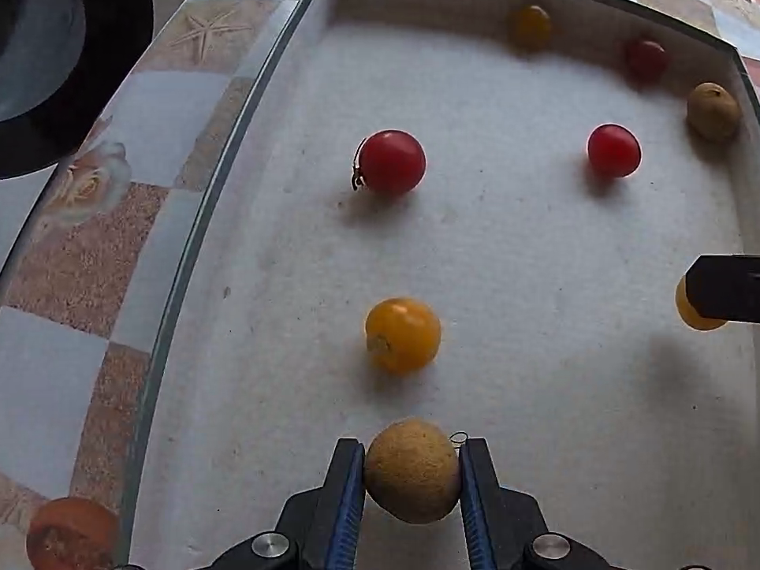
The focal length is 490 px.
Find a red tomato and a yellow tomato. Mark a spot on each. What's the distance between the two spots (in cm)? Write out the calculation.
Red tomato: at (388, 158), depth ~ 15.2 cm
Yellow tomato: at (400, 328), depth ~ 13.4 cm
Gap in the image plane ~ 5.6 cm
Depth gap = 15.2 - 13.4 = 1.8 cm
Total distance = sqrt(gap in the image plane**2 + depth gap**2) = sqrt(5.6**2 + 1.8**2) = 5.9 cm
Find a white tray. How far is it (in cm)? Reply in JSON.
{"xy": [668, 445], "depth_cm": 14.9}
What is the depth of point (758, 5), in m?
0.267
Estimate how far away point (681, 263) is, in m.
0.172
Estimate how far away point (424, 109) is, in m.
0.184
